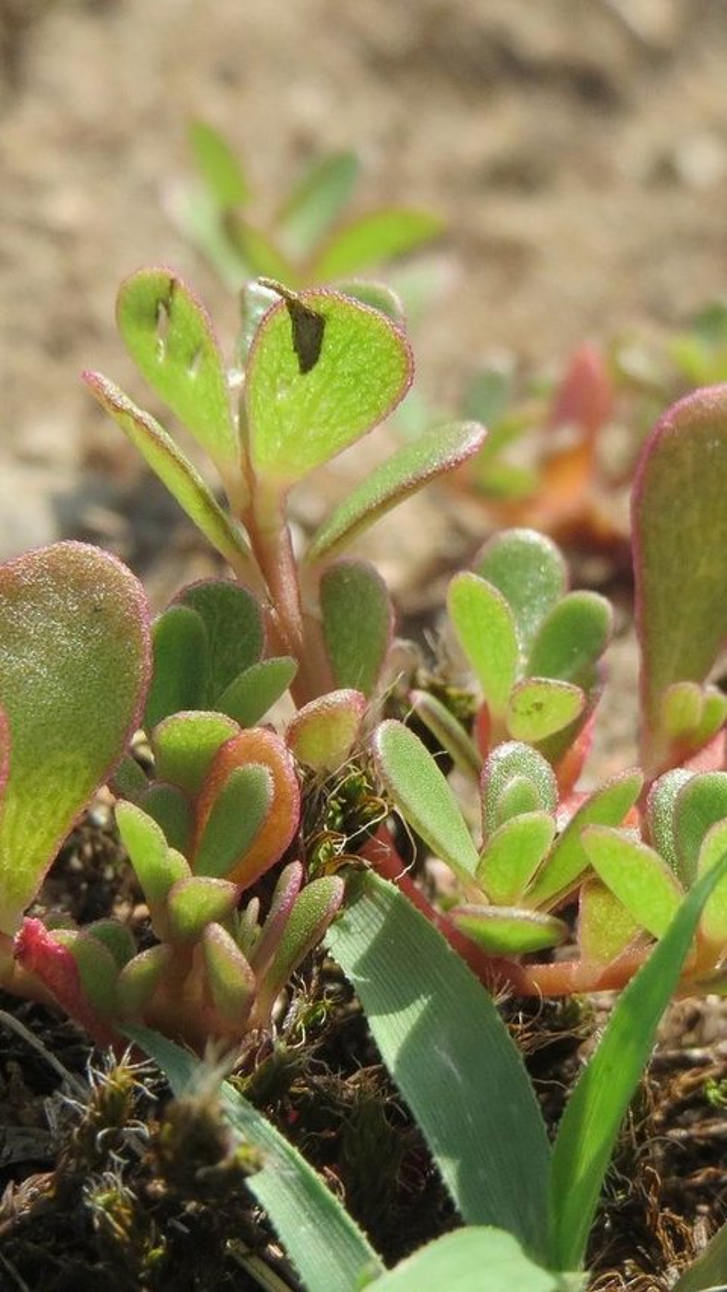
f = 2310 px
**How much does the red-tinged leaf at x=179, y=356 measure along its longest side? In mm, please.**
My estimate is 18 millimetres.

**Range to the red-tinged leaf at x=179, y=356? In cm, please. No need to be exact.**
The camera is 20 centimetres from the red-tinged leaf at x=179, y=356.

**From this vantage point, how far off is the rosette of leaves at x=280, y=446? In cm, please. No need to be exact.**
Roughly 20 centimetres from the viewpoint.

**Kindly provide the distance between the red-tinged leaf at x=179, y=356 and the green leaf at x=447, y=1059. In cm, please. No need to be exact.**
Close to 6 centimetres.

